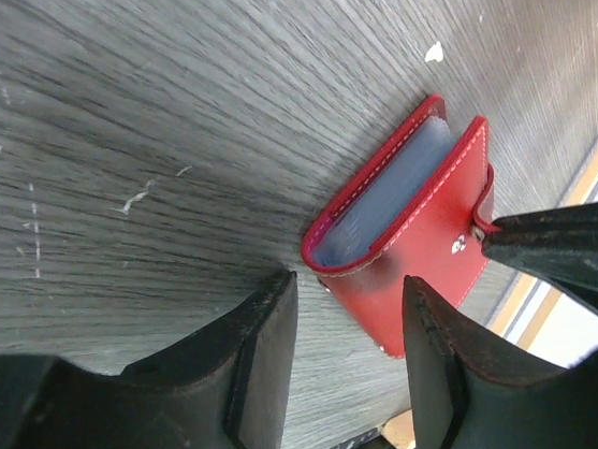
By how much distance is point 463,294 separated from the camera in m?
0.21

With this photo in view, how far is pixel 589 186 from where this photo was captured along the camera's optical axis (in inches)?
15.28

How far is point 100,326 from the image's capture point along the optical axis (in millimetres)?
110

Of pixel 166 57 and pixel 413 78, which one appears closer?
pixel 166 57

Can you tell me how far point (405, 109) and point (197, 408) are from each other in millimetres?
121

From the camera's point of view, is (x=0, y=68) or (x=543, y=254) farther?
(x=543, y=254)

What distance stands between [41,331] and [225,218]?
46 millimetres

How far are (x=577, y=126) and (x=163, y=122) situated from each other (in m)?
0.32

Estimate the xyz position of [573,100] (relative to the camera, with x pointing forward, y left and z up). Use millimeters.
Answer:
(280, -177, 80)

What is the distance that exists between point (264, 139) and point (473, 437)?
0.08 m

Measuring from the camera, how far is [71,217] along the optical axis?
0.304 feet

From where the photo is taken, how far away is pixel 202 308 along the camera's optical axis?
0.13 meters

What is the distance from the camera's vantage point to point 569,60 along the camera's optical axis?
24.0cm

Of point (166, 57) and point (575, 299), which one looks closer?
point (166, 57)

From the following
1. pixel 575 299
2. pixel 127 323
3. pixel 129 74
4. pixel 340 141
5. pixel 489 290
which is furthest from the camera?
pixel 489 290

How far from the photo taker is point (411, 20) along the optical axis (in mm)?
133

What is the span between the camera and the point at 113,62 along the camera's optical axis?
84mm

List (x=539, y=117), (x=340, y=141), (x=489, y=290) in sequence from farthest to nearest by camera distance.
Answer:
(x=489, y=290), (x=539, y=117), (x=340, y=141)

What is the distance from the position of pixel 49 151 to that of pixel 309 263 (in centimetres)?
8.0

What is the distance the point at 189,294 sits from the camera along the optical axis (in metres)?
0.12

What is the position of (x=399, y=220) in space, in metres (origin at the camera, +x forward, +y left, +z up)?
(0.142, -0.032, 0.001)

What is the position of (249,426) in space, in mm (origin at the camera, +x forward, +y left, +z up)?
(87, 9, -38)

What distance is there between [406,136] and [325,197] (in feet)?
0.12
